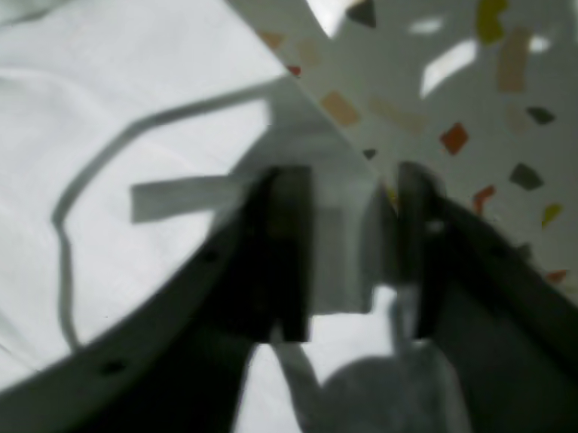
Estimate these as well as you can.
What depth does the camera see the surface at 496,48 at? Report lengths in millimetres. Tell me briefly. Roughly 108 mm.
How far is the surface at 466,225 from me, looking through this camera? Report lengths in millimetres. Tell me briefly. 84 mm.
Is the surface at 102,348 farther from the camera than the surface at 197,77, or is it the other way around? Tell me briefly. The surface at 197,77, by depth.
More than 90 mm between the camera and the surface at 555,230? Yes.
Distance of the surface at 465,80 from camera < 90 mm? No.
